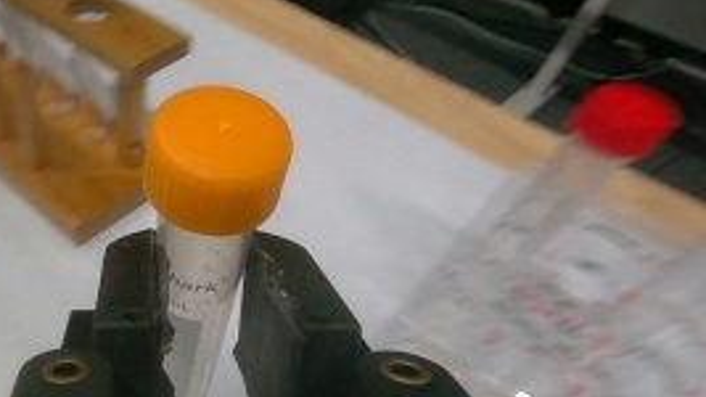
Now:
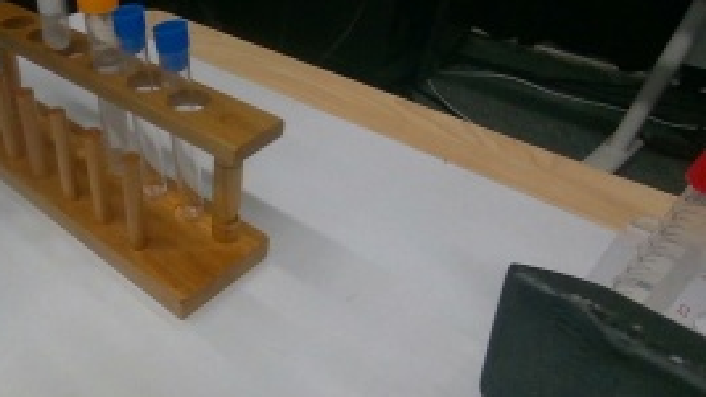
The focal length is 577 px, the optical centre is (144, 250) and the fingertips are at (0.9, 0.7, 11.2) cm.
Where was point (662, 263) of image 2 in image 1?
[541, 207]
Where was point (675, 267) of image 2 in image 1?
[551, 212]
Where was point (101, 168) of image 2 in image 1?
out of view
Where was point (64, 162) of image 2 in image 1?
out of view
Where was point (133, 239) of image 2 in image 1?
[28, 159]
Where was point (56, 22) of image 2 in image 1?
out of view
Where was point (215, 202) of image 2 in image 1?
[118, 123]
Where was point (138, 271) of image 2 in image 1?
[35, 194]
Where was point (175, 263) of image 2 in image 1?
[74, 187]
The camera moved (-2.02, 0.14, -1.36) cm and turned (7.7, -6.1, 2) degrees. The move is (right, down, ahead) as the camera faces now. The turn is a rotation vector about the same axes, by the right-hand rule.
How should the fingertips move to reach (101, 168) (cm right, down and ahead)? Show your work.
Same point in image 1: out of view, so can't triangulate
Depth by eye ≈ 30.2 cm
Right of the camera = (x - centre x) * depth / focal length = (101 - 144) * 30.2 / 577 = -2.3 cm
Down from the camera = (y - centre y) * depth / focal length = (168 - 250) * 30.2 / 577 = -4.3 cm
From the fingertips = (right, down, depth) - fingertips = (-2.3, -4.3, 30.2) - (0.9, 0.7, 11.2) = (-3.2, -5.0, 19.0) cm
Between the fingers? no
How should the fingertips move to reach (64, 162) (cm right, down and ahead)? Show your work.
Same point in image 1: out of view, so can't triangulate
Depth by eye ≈ 32.5 cm
Right of the camera = (x - centre x) * depth / focal length = (64 - 144) * 32.5 / 577 = -4.5 cm
Down from the camera = (y - centre y) * depth / focal length = (162 - 250) * 32.5 / 577 = -5.0 cm
From the fingertips = (right, down, depth) - fingertips = (-4.5, -5.0, 32.5) - (0.9, 0.7, 11.2) = (-5.4, -5.7, 21.3) cm
Between the fingers? no
